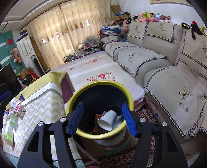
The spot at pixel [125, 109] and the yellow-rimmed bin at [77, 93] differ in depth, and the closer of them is the spot at pixel [125, 109].
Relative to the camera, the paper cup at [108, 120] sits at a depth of 33 centimetres.
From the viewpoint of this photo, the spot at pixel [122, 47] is 131 centimetres away.
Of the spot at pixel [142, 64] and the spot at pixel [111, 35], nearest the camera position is the spot at pixel [142, 64].
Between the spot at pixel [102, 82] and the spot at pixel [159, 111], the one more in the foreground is the spot at pixel [102, 82].
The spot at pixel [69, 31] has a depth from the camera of 205 centimetres.
